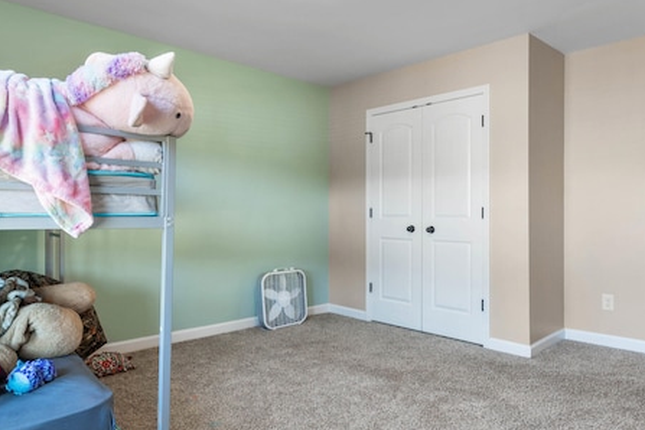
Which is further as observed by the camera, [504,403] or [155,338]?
[155,338]

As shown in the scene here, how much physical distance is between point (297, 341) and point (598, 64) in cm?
313

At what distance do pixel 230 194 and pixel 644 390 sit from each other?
3.16 m

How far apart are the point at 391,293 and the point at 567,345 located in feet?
4.78

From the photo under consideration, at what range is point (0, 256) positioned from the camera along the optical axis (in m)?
2.90

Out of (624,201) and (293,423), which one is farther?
(624,201)

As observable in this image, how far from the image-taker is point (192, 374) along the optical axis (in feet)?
9.73

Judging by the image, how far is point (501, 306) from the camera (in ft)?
11.2

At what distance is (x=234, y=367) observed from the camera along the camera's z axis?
3.11 meters

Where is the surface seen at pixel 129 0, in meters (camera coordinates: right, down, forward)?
(-1.15, -1.28, 2.89)

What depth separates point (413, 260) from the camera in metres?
4.04

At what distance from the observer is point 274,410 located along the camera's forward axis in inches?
95.5

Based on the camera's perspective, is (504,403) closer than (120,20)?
Yes

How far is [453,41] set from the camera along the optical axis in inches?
136

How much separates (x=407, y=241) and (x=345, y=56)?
1.63 meters

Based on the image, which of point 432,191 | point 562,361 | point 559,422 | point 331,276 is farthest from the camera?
point 331,276

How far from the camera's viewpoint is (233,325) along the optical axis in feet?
13.3

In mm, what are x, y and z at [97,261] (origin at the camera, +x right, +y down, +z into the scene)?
(-1531, 321, 3301)

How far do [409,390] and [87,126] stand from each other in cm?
211

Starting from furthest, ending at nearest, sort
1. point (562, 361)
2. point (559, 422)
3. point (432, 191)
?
point (432, 191)
point (562, 361)
point (559, 422)

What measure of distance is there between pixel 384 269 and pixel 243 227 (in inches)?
51.8

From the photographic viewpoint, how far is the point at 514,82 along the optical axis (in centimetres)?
334

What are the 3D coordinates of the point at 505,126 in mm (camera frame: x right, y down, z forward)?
(1335, -645, 3392)
